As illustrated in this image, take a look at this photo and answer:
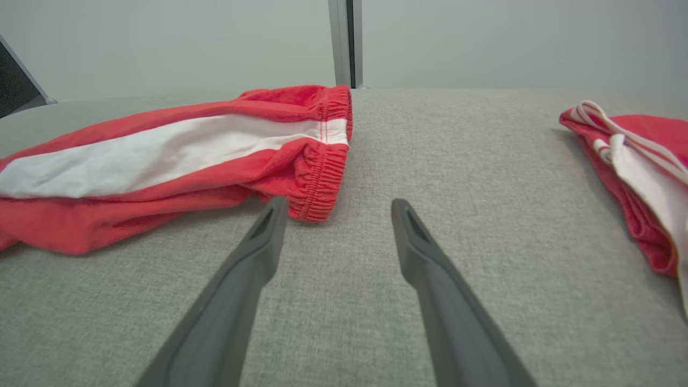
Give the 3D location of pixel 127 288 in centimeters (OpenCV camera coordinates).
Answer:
(-11.9, 5.5, 14.3)

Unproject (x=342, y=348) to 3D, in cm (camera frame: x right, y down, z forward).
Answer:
(0.0, 6.9, 11.5)

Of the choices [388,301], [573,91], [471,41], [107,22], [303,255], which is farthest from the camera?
[107,22]

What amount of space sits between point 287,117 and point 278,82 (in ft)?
1.792

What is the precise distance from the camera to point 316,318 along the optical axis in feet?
0.409

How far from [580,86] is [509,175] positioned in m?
0.570

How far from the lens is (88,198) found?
6.22 inches

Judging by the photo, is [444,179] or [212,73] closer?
[444,179]

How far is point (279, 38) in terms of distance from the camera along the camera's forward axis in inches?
22.98

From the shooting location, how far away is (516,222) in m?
0.156

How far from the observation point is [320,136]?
0.535 feet

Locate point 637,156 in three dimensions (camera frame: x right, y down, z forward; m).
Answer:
(0.190, -0.022, 0.161)

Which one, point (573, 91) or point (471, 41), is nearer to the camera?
point (573, 91)

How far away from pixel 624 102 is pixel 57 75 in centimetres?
124.4

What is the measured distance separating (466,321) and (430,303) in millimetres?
11

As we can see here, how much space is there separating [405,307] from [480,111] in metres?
0.225

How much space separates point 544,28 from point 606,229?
54.1cm

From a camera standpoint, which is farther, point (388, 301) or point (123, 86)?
point (123, 86)

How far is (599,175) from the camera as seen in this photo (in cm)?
17.8

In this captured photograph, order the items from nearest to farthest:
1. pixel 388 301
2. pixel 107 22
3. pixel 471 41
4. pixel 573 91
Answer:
pixel 388 301 < pixel 573 91 < pixel 471 41 < pixel 107 22

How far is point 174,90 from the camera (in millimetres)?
704

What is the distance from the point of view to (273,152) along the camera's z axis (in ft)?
0.503

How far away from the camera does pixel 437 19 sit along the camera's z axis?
52.3 centimetres
